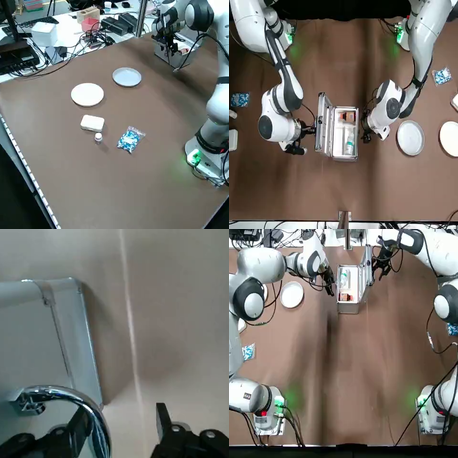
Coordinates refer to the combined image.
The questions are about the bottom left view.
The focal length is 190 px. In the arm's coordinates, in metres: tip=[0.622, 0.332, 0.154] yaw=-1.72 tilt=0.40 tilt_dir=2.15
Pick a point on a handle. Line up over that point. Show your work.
Handle: pixel (77, 394)
Where the gripper would land: (158, 345)
Error right in the image ≈ -0.029 m
Error up in the image ≈ 0.023 m (measured in the arm's xy plane; from this camera angle, the point appears below the landing spot)
Image right, in the arm's axes = (cos(yaw), sin(yaw)) = (cos(-1.72), sin(-1.72)) = (-0.149, -0.989)
Image up, in the arm's axes = (-sin(yaw), cos(yaw)) = (0.989, -0.149)
Move = error right × image right + error up × image up = -0.029 × (-0.149, -0.989) + 0.023 × (0.989, -0.149) = (0.027, 0.025) m
Target = tip + move = (0.622, 0.332) + (0.027, 0.025) = (0.649, 0.357) m
Distance to move = √(0.027² + 0.025²) = 0.037 m
Lined up before the move (within 0.02 m)? 0.037 ≥ 0.02, so no
